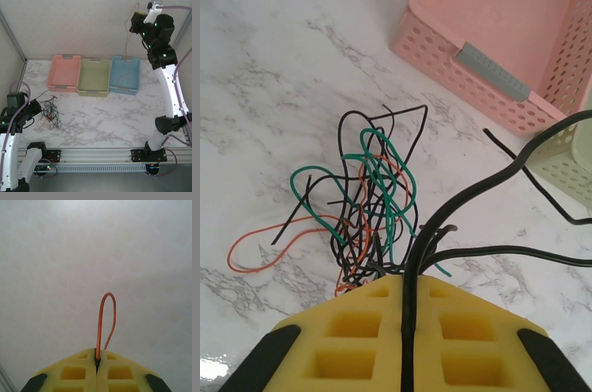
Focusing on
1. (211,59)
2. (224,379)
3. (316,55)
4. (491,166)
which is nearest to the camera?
(224,379)

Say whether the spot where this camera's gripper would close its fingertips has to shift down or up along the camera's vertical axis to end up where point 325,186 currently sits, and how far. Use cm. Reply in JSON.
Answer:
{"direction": "up", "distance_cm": 3.9}

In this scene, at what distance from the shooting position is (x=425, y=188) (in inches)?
13.58

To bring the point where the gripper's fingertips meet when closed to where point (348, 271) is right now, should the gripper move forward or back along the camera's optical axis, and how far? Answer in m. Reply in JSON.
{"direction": "forward", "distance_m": 0.209}

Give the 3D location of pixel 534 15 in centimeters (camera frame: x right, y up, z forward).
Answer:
(19.1, 24.8, 42.6)

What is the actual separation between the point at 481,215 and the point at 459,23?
0.235 meters

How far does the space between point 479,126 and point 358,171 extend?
16.0cm

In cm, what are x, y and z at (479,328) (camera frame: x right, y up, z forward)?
(1.8, -2.9, 6.9)

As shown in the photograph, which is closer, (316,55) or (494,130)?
(316,55)

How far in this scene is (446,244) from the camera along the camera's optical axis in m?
0.345

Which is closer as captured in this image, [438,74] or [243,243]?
[243,243]

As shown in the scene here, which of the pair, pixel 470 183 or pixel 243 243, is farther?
pixel 470 183

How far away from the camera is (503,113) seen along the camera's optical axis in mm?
355

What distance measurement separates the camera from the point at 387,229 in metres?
0.311

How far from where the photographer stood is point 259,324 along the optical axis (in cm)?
27.7

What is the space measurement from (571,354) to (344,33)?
1.499ft

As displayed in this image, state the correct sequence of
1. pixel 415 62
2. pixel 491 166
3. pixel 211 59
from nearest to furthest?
pixel 211 59 → pixel 415 62 → pixel 491 166

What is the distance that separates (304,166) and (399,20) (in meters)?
0.202

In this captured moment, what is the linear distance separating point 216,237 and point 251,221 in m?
0.030

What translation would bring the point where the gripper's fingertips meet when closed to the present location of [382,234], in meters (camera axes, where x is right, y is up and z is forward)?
(-0.018, -0.009, 0.222)

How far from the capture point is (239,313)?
10.77 inches

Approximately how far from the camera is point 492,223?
14.48 inches

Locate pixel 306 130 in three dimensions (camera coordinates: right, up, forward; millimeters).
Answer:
(-87, 64, 312)

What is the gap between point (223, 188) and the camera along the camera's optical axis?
28.1 centimetres

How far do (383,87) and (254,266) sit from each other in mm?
219

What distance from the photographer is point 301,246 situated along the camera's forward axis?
29.7cm

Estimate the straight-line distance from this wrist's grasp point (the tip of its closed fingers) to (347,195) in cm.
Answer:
22.7
